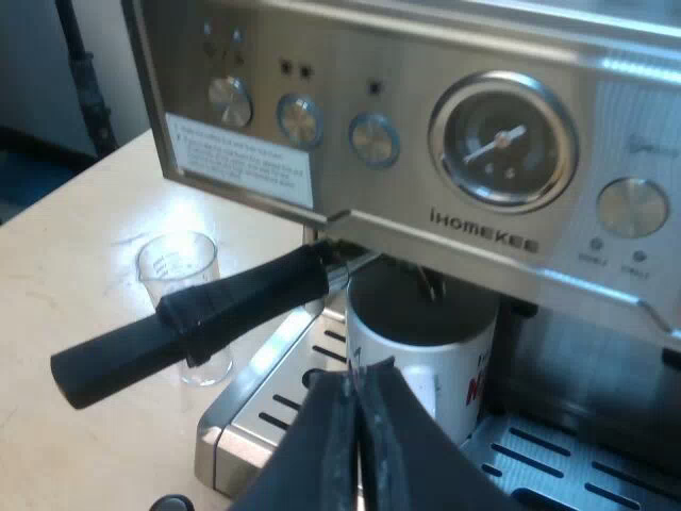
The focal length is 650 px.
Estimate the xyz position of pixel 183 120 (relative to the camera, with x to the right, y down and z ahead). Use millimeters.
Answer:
(-68, -60, 267)

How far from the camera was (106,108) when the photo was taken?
123.0 centimetres

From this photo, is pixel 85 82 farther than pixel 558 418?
Yes

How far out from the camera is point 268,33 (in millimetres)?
221

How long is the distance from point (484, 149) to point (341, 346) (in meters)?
0.260

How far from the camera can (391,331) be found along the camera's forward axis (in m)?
0.333

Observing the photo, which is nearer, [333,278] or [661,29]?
[661,29]

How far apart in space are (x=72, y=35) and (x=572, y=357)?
44.08 inches

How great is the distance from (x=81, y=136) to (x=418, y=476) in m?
2.185

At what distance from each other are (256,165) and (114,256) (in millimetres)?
400

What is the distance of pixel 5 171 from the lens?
2.163 m

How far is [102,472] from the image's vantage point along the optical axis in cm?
44.1

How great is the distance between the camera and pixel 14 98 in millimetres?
2082

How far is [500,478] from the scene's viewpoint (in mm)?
371

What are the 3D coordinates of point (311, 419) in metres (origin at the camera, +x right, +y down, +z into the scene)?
(-0.006, 0.022, 0.094)

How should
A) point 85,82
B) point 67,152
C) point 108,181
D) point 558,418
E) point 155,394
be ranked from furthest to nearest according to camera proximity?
point 67,152 → point 85,82 → point 108,181 → point 155,394 → point 558,418

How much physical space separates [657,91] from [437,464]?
0.135 meters

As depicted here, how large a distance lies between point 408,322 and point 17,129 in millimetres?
2217

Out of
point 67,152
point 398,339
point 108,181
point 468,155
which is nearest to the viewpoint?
point 468,155

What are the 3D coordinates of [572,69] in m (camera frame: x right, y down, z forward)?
(0.061, -0.054, 0.180)

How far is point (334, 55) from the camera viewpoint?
214 millimetres

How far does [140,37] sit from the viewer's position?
251mm

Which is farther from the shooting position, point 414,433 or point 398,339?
point 398,339
